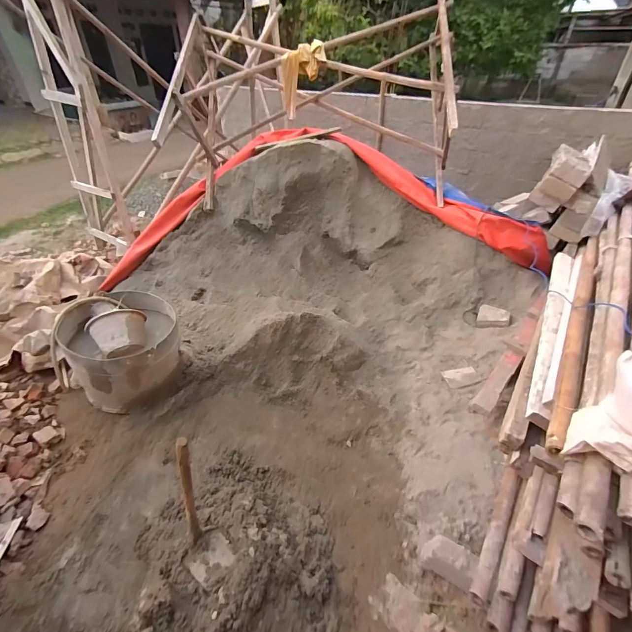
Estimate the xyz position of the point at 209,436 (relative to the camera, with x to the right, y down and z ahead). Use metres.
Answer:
(-0.567, 0.640, 1.850)

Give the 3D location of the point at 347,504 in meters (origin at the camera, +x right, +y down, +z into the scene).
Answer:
(0.137, 0.837, 1.541)

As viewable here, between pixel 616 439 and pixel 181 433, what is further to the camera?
pixel 181 433

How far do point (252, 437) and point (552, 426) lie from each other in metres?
1.32

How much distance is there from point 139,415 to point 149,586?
2.858 feet

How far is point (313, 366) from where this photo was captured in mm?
2105

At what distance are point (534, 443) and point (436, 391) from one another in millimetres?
833

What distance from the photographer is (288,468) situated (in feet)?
5.44

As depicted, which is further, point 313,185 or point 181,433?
point 313,185

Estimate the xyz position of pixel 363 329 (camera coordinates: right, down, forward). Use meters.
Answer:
(0.306, 0.089, 2.311)

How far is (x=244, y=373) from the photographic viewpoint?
82.19 inches

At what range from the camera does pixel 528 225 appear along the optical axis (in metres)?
2.36

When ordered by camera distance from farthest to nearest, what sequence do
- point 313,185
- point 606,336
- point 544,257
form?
point 313,185 → point 544,257 → point 606,336

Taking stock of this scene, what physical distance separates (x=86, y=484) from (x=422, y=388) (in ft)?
5.84

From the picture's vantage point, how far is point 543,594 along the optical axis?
0.81 meters

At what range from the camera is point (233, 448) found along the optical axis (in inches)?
69.79

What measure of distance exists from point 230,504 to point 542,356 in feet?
4.75

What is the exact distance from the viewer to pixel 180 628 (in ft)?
3.46

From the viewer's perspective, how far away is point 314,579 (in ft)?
4.12

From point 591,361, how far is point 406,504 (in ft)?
3.02

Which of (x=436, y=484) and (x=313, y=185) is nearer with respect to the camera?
(x=436, y=484)

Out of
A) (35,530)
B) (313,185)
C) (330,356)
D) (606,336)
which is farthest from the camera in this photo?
(313,185)

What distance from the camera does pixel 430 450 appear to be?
1.73 metres
